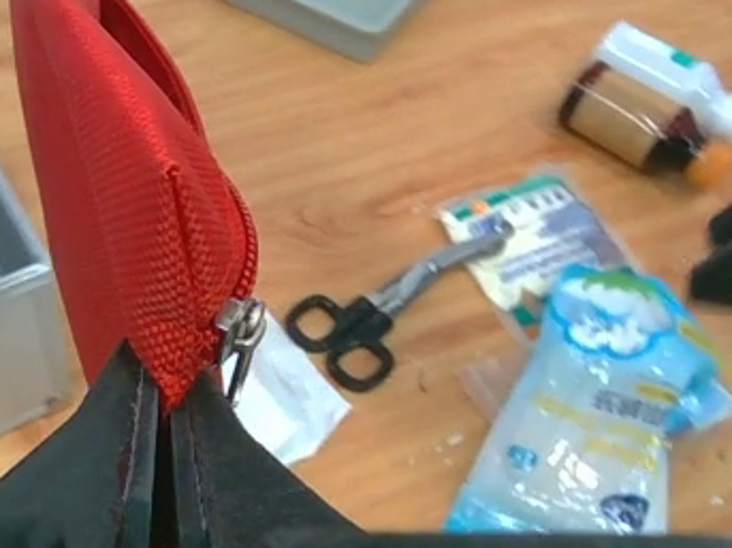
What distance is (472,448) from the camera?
48.3cm

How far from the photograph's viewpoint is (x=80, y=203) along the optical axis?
0.449ft

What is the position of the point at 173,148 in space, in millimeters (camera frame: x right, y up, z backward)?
(-25, 17, -120)

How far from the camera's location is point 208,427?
0.107 m

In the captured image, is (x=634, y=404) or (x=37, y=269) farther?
(x=634, y=404)

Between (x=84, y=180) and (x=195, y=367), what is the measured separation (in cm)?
3.6

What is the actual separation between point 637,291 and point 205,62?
30.8cm

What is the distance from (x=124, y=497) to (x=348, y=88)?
0.560 metres

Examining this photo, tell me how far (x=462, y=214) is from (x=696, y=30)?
277 millimetres

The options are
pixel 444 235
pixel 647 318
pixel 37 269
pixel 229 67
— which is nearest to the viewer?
pixel 37 269

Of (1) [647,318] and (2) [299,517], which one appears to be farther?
(1) [647,318]

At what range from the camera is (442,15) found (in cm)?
68.7

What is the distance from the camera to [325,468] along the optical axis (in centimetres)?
46.0

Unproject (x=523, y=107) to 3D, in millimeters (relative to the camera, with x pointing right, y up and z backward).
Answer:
(100, 110, -641)

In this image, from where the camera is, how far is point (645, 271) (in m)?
0.571

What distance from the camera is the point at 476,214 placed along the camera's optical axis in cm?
55.8

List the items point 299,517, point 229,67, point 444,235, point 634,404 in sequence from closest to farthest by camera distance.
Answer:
1. point 299,517
2. point 634,404
3. point 444,235
4. point 229,67

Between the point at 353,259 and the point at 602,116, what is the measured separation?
0.607 feet

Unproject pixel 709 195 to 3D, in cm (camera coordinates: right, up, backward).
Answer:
(20.4, 4.9, -61.7)

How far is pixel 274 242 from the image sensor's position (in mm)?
539

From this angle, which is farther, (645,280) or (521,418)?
(645,280)

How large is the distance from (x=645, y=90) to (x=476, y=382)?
0.745 ft

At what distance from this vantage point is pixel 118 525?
7.8 centimetres
